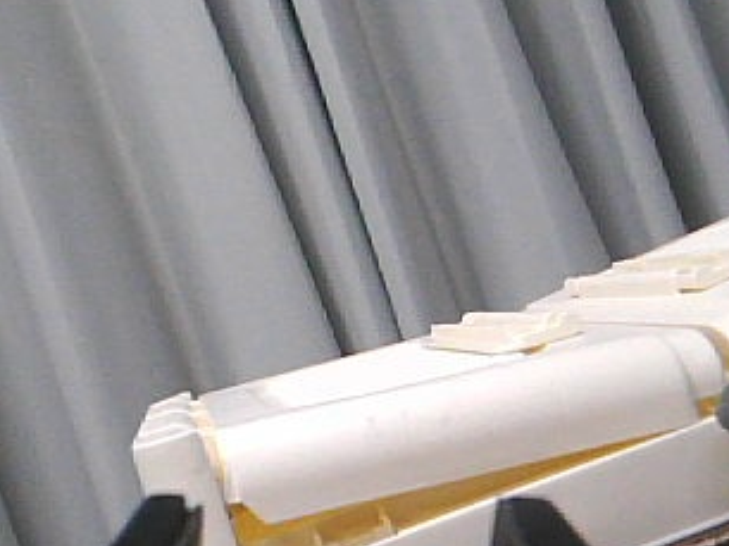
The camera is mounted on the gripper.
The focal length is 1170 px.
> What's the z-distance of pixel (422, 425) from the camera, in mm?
Depth: 317 mm.
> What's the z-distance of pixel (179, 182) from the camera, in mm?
Depth: 824 mm.
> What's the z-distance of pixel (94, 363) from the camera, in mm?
Depth: 797 mm.
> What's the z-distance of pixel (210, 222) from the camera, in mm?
Depth: 822 mm.
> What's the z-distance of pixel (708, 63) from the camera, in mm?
Depth: 919 mm.
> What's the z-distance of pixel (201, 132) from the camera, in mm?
Depth: 814 mm.
